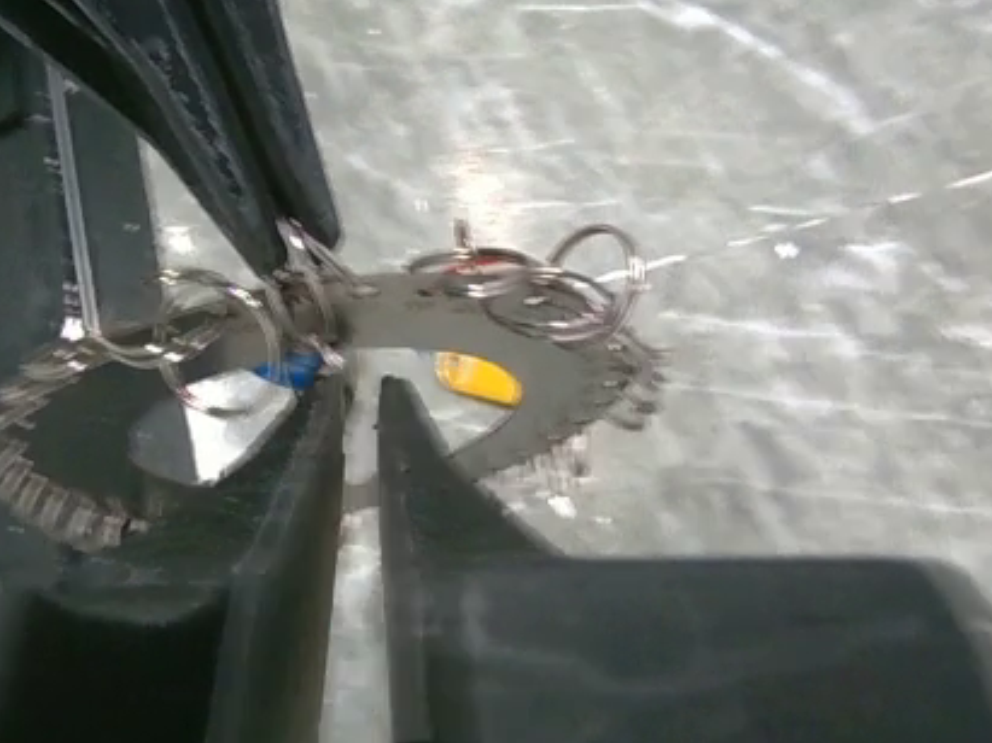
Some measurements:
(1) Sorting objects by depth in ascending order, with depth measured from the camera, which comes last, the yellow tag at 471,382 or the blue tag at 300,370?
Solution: The yellow tag.
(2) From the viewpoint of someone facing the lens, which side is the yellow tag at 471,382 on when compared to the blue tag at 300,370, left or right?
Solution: Left.
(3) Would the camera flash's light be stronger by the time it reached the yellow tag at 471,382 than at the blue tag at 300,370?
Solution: No.
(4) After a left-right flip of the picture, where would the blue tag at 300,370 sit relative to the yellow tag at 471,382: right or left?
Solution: Right.
